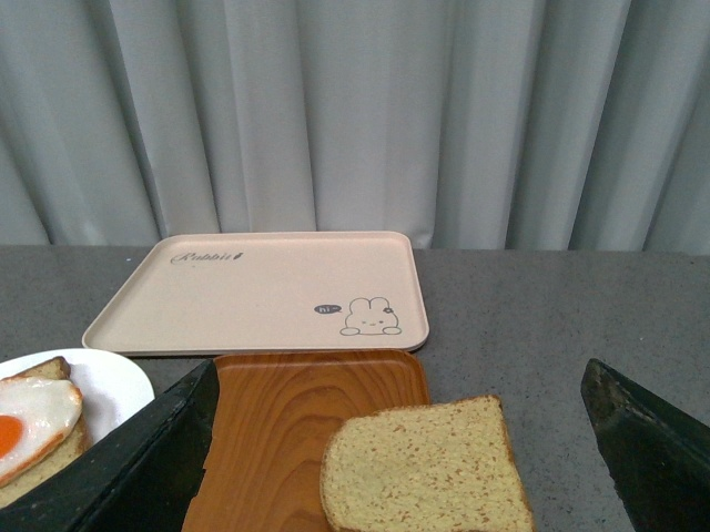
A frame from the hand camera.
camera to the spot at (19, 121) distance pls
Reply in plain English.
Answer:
It's about 59.4 centimetres away.
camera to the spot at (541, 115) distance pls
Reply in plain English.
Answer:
It's about 58.3 centimetres away.
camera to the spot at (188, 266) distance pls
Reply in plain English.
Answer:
It's about 61.1 centimetres away.
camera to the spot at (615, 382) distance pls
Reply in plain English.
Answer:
It's about 8.8 centimetres away.
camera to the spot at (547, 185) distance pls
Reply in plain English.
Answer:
It's about 62.3 centimetres away.
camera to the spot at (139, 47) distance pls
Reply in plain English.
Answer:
It's about 51.5 centimetres away.
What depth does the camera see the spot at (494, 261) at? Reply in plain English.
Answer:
That's 62.3 centimetres.
